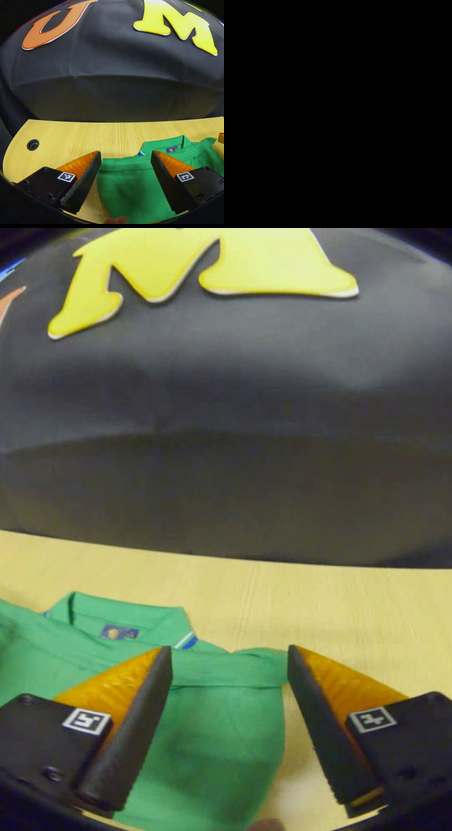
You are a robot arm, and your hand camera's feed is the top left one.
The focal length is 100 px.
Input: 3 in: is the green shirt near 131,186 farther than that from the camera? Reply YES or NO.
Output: YES.
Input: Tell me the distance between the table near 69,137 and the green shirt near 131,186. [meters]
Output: Approx. 0.209 m.
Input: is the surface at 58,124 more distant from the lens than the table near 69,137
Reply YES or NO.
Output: YES.
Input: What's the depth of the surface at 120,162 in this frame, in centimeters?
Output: Approx. 18.3 cm.
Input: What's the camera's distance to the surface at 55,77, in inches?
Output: Approx. 9.3 in.
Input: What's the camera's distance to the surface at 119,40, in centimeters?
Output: Approx. 18.5 cm.
